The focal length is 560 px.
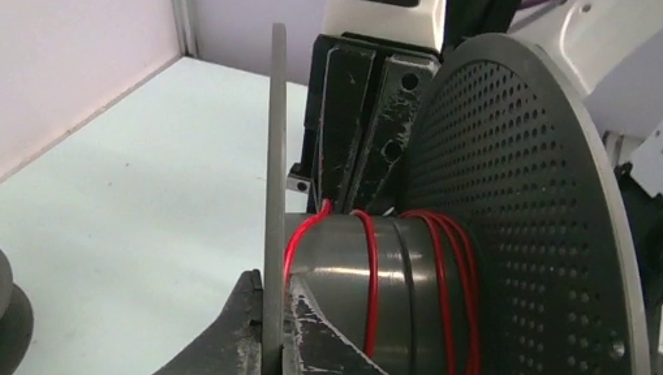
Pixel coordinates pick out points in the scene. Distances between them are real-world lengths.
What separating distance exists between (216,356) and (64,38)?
838 millimetres

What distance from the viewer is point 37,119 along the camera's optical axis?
2.582 feet

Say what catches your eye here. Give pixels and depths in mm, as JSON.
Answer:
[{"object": "big spool", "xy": [520, 201], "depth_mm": 147}, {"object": "worktop", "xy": [116, 188], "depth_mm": 722}]

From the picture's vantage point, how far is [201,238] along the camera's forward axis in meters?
0.651

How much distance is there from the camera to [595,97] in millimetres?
806

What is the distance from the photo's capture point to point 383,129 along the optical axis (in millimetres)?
266

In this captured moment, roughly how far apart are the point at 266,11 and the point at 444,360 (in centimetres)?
88.3

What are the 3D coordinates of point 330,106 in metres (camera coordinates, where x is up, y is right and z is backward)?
(0.039, -0.001, -0.271)

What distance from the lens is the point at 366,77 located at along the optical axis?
0.268 meters

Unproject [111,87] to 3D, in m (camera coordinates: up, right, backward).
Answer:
(0.165, -0.366, -0.908)

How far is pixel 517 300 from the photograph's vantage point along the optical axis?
14.2cm

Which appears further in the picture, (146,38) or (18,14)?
(146,38)

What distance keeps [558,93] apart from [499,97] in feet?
0.101

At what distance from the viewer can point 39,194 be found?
0.706m

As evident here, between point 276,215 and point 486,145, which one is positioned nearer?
point 276,215

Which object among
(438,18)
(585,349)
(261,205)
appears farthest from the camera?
(261,205)

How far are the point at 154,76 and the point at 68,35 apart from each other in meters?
0.192

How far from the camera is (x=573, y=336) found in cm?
12.0
